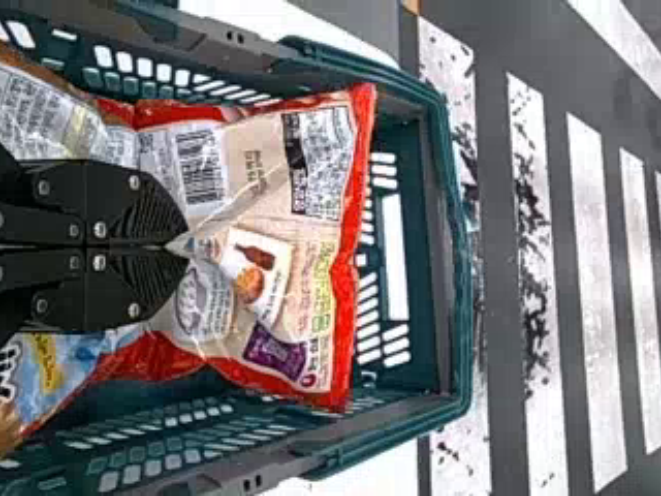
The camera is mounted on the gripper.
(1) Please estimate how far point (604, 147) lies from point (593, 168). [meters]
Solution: roughly 0.308 meters
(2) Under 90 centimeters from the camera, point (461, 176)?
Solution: no
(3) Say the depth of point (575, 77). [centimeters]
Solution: Around 294.8 centimeters.
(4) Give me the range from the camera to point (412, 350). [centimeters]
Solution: Looks like 30.7 centimeters.
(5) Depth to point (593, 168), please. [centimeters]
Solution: 298.5 centimeters from the camera.
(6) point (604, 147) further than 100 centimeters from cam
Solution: yes
